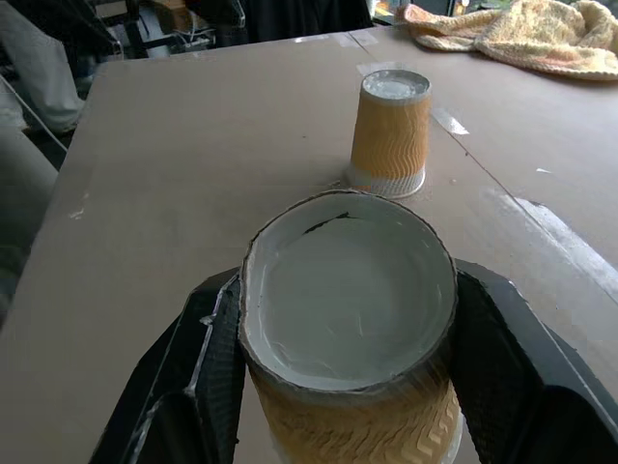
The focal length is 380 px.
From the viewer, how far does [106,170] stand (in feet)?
1.20

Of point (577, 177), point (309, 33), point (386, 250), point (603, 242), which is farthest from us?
point (309, 33)

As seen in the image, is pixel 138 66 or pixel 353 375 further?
pixel 138 66

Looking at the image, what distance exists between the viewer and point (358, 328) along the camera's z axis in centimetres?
8.5

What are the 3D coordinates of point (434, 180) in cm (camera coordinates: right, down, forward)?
(11.3, -4.8, 33.1)

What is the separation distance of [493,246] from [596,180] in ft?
0.44

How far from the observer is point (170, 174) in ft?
1.17

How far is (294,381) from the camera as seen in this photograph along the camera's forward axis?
0.244 feet

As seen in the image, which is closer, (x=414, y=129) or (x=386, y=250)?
(x=386, y=250)

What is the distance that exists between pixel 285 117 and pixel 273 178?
4.34 inches

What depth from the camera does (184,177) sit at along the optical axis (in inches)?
13.81

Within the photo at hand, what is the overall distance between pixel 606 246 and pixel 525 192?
0.07m

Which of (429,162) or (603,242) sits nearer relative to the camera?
(603,242)

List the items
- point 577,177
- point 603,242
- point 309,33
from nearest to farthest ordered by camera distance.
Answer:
point 603,242 → point 577,177 → point 309,33

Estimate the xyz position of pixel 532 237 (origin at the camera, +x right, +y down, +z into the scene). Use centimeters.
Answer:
(16.9, 0.1, 27.9)

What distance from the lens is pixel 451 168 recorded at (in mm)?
341

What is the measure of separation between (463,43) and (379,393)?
609mm

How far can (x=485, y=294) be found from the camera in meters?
0.07

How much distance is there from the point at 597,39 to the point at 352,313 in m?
0.62

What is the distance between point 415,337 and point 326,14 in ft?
3.66

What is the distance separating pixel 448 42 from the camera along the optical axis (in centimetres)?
55.0

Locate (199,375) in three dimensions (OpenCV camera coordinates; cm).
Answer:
(-1.7, 2.3, 6.1)

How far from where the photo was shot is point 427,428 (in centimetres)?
8.3
